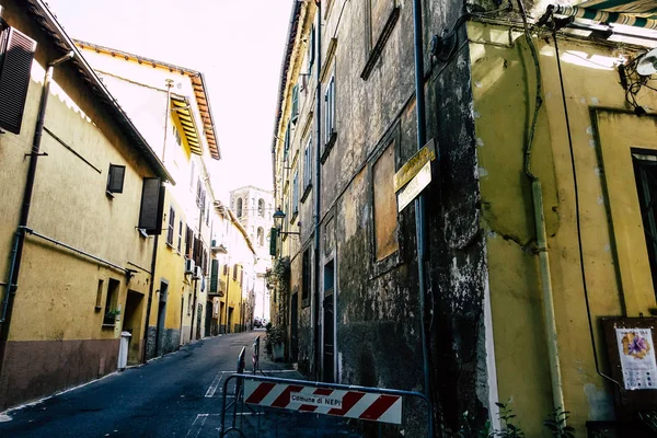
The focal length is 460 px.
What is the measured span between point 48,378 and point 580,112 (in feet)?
29.2

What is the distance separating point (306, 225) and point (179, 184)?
773 cm

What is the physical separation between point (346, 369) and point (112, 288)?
7.25 meters

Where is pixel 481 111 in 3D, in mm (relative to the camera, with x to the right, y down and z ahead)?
(1141, -806, 3441)

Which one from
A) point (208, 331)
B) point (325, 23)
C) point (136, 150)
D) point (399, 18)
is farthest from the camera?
point (208, 331)

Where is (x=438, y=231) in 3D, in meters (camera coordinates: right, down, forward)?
(0.94, 0.11, 3.93)

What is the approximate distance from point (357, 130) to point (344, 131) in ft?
3.13

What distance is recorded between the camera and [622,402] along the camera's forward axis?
306cm

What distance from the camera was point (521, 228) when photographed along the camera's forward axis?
3.26 meters

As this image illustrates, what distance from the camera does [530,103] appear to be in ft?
11.6

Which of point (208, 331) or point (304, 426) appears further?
point (208, 331)

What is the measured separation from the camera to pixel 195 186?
2128 centimetres

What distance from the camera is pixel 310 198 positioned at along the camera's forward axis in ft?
38.1

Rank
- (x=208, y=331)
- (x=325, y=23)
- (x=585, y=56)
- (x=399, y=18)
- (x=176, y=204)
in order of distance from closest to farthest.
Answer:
(x=585, y=56)
(x=399, y=18)
(x=325, y=23)
(x=176, y=204)
(x=208, y=331)

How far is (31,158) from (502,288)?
23.7 ft

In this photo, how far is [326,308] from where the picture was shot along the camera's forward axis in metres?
9.05

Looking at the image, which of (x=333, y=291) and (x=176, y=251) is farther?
(x=176, y=251)

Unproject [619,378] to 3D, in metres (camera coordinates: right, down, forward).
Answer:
(1.95, 1.07, 3.09)

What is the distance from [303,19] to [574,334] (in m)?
11.5

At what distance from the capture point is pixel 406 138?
4820 millimetres

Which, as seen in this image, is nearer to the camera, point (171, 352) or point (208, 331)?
point (171, 352)

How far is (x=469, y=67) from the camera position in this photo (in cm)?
351

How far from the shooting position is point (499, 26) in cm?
364
